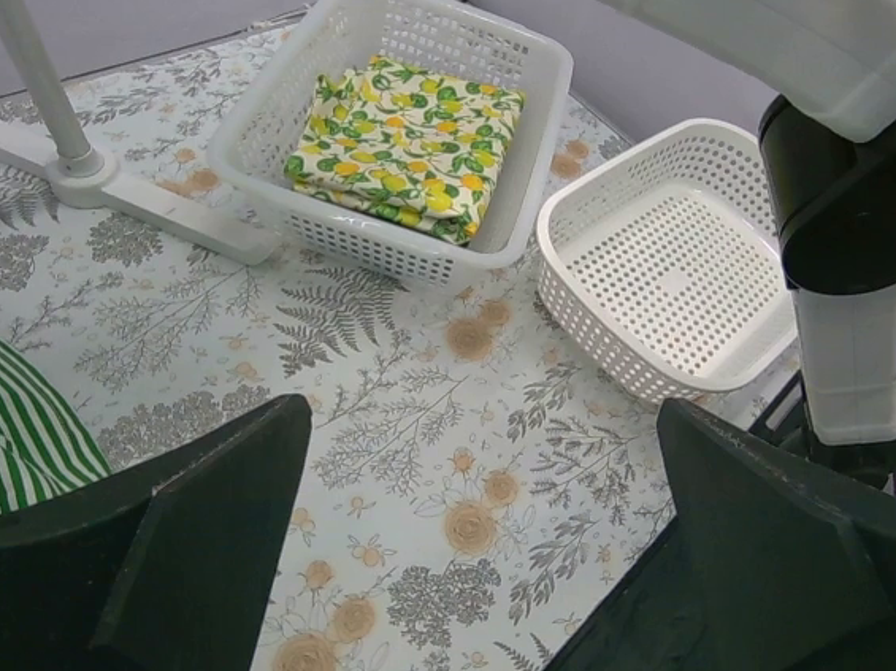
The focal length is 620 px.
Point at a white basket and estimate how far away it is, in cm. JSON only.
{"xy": [365, 16], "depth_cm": 67.7}
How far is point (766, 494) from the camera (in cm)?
9.1
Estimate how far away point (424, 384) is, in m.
0.538
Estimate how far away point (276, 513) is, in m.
0.127
